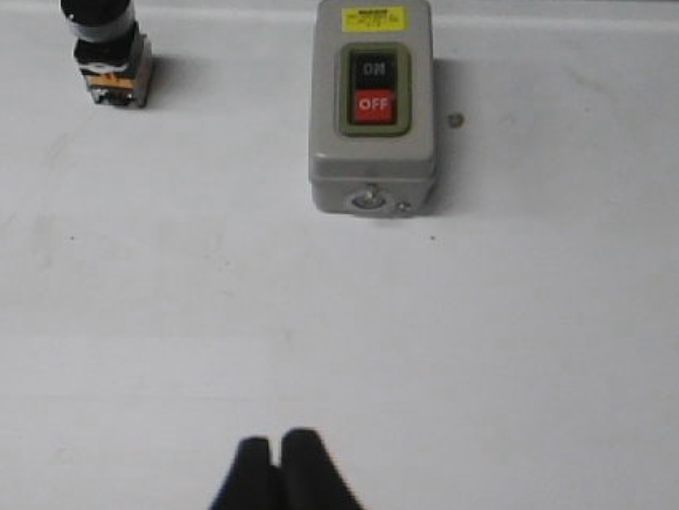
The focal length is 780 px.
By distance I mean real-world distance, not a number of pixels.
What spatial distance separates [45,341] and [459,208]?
0.214 meters

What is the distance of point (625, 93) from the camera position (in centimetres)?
44.2

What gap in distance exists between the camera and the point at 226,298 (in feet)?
1.245

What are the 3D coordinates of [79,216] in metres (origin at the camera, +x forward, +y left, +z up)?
(0.397, 0.134, 0.020)

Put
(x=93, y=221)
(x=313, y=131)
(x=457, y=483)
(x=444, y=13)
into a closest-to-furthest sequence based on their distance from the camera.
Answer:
(x=457, y=483) → (x=313, y=131) → (x=93, y=221) → (x=444, y=13)

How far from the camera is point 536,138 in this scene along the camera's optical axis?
16.79 inches

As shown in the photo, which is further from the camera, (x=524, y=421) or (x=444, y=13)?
(x=444, y=13)

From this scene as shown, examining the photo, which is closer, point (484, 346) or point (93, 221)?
point (484, 346)

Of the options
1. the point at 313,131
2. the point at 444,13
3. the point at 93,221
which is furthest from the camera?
the point at 444,13

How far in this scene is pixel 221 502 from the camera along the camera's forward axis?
90 millimetres

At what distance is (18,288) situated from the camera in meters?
0.377

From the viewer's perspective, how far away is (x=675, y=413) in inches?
14.09

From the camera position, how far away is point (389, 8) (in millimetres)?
399

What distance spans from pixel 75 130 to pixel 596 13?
0.984ft

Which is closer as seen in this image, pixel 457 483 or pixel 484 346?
pixel 457 483

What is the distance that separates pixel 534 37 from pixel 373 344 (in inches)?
8.20

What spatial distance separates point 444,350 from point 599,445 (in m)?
0.076

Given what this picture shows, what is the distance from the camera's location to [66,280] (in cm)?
38.0

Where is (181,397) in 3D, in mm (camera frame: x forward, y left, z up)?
(355, 73, -65)

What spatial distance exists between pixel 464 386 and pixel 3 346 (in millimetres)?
216

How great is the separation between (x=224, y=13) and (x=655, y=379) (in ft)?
0.995

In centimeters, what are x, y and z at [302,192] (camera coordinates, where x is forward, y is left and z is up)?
(40.9, 1.9, 3.2)

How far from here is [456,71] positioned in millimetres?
447
